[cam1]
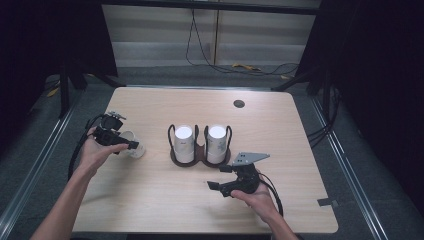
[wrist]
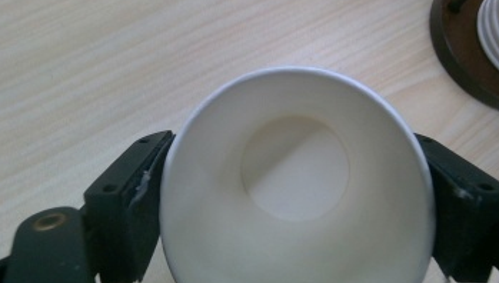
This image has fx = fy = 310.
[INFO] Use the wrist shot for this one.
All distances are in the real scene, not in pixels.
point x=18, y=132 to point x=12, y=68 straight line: 0.038 m
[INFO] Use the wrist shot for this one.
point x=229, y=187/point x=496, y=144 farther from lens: point x=496, y=144
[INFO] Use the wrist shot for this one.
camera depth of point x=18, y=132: 0.165 m
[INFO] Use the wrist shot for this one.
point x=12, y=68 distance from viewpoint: 0.172 m
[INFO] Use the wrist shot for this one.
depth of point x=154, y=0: 0.186 m
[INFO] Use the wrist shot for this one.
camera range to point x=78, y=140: 0.165 m
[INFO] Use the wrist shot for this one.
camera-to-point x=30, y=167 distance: 0.161 m
